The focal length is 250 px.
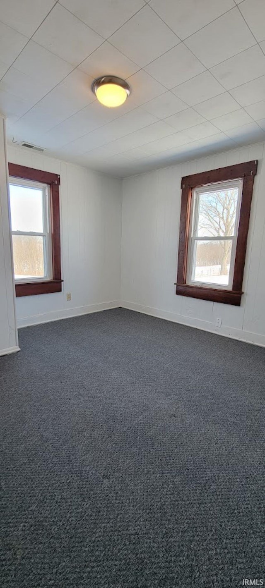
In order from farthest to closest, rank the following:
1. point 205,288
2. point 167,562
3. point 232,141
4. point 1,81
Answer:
point 205,288 > point 232,141 > point 1,81 > point 167,562

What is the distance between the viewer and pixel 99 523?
1.10 metres

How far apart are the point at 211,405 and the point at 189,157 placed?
3.27m

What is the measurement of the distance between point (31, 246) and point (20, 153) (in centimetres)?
125

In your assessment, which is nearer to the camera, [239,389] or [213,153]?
[239,389]

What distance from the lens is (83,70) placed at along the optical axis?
182cm

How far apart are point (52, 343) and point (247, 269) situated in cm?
270

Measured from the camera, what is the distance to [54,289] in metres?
3.99

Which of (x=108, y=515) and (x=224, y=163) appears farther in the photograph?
(x=224, y=163)

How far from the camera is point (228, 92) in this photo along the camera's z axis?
6.66 feet

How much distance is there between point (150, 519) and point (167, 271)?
342 centimetres

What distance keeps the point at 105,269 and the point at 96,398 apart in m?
3.05

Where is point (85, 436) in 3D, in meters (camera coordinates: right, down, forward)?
(-0.31, 0.93, 1.62)

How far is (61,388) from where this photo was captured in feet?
7.05

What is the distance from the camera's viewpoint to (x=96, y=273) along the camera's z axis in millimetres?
4609

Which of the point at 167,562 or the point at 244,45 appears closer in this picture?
the point at 167,562

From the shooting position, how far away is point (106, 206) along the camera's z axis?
456 centimetres

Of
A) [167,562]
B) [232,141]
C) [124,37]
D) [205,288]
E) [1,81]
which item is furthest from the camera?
[205,288]

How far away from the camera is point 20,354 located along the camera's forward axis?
2.81m

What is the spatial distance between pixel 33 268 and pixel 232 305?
2.98 metres

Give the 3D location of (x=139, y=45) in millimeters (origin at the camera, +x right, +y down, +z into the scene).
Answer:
(46, -1591, 1588)

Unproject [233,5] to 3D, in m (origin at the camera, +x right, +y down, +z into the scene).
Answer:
(0.54, -1.54, 1.32)

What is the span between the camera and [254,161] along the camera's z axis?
9.97 ft
